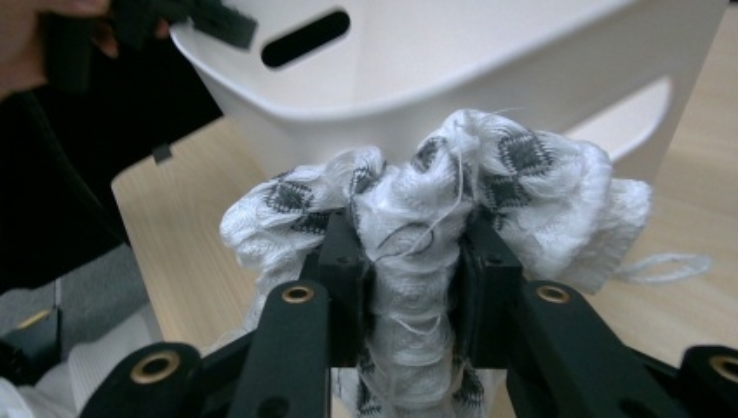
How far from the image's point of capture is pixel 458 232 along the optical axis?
81 millimetres

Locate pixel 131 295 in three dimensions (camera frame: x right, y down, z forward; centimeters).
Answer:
(-73.1, 26.8, 116.0)

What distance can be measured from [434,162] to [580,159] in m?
0.035

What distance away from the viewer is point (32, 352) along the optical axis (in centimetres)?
104.7

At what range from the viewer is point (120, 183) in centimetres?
42.3

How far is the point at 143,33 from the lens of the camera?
24.5 centimetres

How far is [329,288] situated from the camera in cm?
7.3

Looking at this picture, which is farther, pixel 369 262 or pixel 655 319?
pixel 655 319

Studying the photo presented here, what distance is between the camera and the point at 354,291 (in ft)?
0.240

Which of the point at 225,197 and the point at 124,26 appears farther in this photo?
the point at 225,197

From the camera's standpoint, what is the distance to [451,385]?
0.087 metres

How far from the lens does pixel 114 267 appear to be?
1.277 m

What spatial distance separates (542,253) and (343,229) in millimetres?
47

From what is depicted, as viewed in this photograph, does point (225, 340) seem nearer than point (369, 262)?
No

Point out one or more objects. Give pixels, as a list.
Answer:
- loose thread [667,262]

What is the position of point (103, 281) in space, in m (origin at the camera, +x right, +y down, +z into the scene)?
(-0.870, 0.239, 1.234)

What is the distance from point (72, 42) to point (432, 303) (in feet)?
1.014

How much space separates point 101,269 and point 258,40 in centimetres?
132.9
